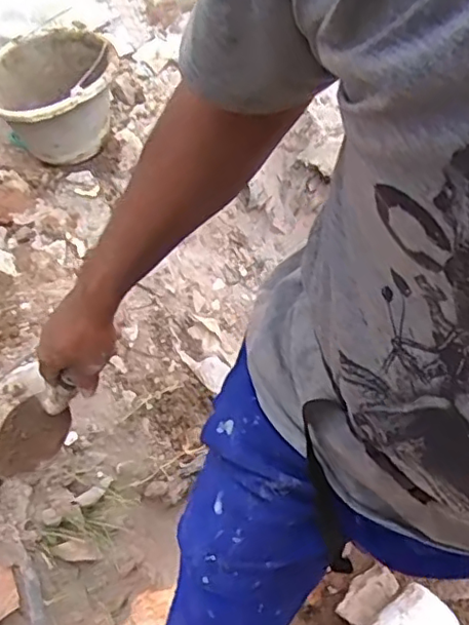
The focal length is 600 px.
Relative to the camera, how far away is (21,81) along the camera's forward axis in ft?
3.669

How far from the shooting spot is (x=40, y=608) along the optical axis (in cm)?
82.2

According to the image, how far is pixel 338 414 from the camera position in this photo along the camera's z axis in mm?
469

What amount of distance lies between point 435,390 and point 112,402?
2.473 feet

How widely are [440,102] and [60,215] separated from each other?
3.246ft

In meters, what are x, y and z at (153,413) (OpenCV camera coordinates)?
(-0.144, 0.178, 1.048)

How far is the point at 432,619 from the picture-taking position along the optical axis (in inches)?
43.47

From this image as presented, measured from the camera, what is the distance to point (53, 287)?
1.035 metres

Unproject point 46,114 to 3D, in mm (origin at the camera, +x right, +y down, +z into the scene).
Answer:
(-316, -331, 1012)

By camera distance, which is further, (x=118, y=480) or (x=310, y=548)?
(x=118, y=480)

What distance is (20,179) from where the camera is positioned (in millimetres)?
1117

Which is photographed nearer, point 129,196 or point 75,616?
point 129,196

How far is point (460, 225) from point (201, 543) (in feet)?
1.424

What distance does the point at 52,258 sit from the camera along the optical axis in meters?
1.060

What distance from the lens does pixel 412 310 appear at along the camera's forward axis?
0.329m

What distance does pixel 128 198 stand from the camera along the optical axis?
1.661 ft

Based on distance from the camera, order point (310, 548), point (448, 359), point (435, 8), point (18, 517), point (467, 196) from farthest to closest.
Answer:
1. point (18, 517)
2. point (310, 548)
3. point (448, 359)
4. point (467, 196)
5. point (435, 8)

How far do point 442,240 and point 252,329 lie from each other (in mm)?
314

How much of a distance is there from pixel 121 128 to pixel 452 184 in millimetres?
1091

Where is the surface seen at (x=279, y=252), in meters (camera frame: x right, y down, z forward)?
(0.099, -0.132, 1.374)

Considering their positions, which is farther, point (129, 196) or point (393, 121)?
point (129, 196)

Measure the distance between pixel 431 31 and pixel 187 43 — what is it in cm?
18.0

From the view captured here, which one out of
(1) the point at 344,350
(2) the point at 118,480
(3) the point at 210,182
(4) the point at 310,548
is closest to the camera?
(1) the point at 344,350
